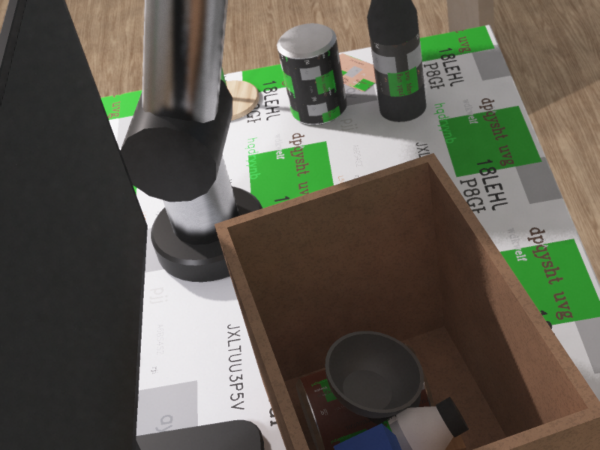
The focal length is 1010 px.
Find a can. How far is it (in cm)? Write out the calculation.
Pixel: (313, 73)
Opposite edges: (303, 24), (320, 124)
Span in the image = sqrt((320 - 303)**2 + (124 - 24)**2) = 101 px
Physical span ~ 12.7 cm
Depth = focal length * physical span / span in the image = 1010 * 12.7 / 101 = 127.0 cm
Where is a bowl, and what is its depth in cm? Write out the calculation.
Pixel: (373, 374)
Opposite edges: (338, 339), (407, 408)
Span in the image = sqrt((407 - 338)**2 + (408 - 339)**2) = 98 px
Physical span ~ 8.3 cm
Depth = focal length * physical span / span in the image = 1010 * 8.3 / 98 = 85.5 cm
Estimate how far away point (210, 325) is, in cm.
107.7
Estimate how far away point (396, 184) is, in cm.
87.9
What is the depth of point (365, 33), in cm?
269.7
